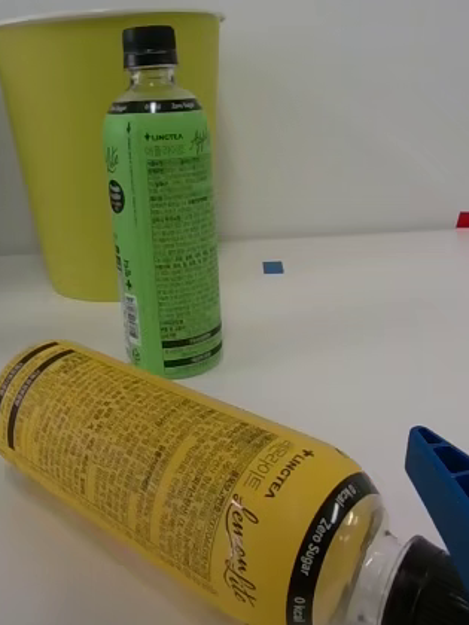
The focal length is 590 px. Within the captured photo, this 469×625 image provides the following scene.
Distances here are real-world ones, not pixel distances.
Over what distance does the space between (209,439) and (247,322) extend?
0.256 metres

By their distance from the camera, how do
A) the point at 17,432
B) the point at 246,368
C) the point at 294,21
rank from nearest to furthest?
the point at 17,432, the point at 246,368, the point at 294,21

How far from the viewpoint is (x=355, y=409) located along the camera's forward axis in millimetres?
332

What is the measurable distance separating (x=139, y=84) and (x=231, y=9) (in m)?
0.315

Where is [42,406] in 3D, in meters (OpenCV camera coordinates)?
(-0.079, 0.039, 0.237)

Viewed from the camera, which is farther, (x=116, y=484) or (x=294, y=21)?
(x=294, y=21)

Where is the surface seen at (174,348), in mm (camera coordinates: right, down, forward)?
(-37, 22, 359)

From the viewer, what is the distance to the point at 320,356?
15.49 inches

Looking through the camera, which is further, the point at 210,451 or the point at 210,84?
the point at 210,84

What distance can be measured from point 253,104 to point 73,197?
0.810 feet

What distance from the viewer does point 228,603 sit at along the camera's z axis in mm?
184

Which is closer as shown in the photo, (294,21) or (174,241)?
(174,241)

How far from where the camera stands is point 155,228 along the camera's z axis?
0.330m

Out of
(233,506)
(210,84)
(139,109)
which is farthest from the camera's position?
(210,84)

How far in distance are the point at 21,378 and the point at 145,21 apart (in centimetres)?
28.9

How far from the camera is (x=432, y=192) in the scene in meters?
0.663

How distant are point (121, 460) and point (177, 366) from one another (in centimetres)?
15.8

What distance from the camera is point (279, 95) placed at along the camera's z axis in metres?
0.611

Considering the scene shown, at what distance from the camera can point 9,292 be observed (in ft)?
1.769

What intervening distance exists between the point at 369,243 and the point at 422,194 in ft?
0.307

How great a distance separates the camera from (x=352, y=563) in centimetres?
17.4

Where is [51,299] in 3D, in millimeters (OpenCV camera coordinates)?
(-165, -12, 517)

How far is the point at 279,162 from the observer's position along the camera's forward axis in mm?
640
